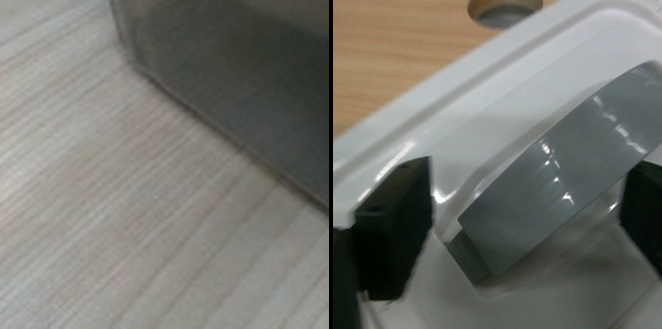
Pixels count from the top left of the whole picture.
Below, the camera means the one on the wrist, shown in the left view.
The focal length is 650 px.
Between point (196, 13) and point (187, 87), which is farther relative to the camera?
point (187, 87)

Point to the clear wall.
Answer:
(250,39)

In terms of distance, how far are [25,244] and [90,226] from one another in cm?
1.6

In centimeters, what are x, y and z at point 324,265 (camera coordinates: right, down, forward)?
(3.9, 2.4, 15.3)

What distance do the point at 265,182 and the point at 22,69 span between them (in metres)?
0.08

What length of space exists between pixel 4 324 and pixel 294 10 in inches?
3.70

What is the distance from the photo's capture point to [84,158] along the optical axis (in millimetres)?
176

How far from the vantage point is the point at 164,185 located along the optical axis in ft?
0.56

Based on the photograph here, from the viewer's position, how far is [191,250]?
15.8 centimetres

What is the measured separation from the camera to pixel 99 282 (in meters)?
0.15

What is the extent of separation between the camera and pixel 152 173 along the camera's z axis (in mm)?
172

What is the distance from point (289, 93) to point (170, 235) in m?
0.05

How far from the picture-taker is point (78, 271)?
0.16 metres

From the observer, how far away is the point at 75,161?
6.90 inches

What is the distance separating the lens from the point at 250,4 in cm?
12.7

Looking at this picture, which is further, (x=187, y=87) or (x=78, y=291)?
(x=187, y=87)

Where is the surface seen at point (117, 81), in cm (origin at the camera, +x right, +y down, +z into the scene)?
(-1.4, -2.5, 19.2)
